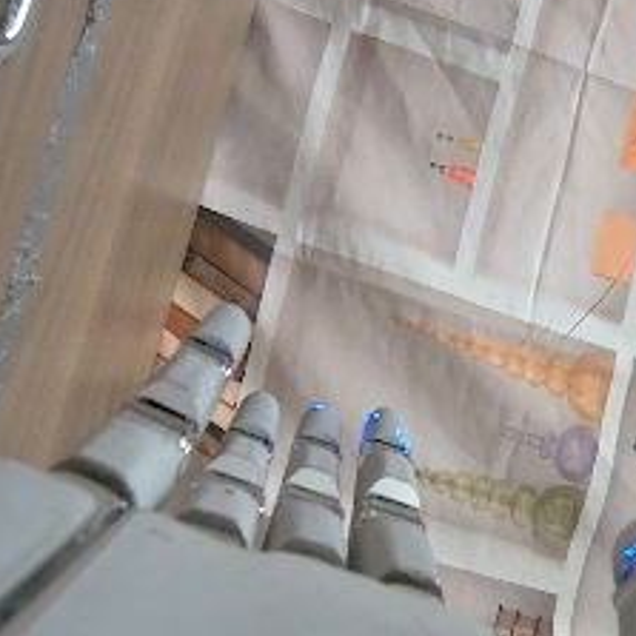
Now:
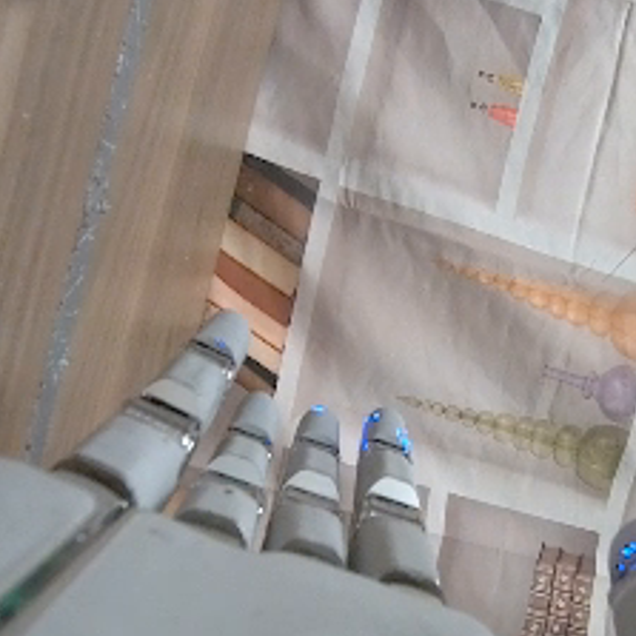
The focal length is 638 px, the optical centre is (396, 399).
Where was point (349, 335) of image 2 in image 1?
[304, 390]
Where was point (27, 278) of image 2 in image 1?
out of view
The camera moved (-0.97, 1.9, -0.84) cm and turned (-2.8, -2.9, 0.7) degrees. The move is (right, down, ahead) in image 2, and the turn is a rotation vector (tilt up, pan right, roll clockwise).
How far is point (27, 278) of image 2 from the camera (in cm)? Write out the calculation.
Same point in image 1: out of view, so can't triangulate
Estimated depth ≈ 22.2 cm
